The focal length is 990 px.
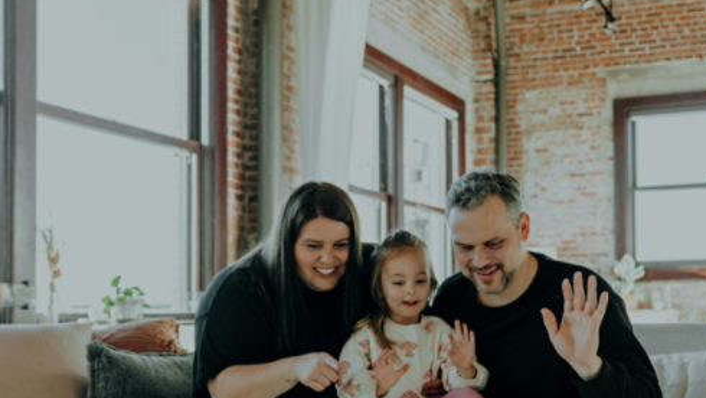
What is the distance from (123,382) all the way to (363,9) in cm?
339

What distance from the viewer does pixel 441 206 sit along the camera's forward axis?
30.6 ft

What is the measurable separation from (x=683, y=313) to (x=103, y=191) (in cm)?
583

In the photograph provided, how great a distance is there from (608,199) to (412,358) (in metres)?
6.98

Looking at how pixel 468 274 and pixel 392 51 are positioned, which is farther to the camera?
pixel 392 51

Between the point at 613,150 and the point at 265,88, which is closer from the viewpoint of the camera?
the point at 265,88

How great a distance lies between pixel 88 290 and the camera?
16.0ft

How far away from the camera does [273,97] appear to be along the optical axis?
5.90 meters

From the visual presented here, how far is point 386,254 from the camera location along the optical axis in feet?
8.99

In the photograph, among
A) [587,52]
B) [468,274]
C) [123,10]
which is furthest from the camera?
[587,52]

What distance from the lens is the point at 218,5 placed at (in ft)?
19.1

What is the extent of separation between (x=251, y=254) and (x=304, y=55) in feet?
9.65

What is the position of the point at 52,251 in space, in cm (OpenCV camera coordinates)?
(-133, 23, 442)

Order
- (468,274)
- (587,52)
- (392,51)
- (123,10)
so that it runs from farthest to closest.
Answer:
(587,52), (392,51), (123,10), (468,274)

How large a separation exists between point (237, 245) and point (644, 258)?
471cm

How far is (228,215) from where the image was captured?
19.1ft

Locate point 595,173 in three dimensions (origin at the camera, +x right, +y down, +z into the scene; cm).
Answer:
(228, -24, 934)

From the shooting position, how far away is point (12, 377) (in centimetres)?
289

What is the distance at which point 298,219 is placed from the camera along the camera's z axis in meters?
2.74

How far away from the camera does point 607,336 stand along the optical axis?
8.21 ft

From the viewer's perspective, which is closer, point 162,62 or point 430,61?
point 162,62

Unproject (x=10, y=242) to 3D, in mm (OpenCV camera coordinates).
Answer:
(-1459, 188, 4247)

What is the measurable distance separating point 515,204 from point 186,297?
3.23 metres
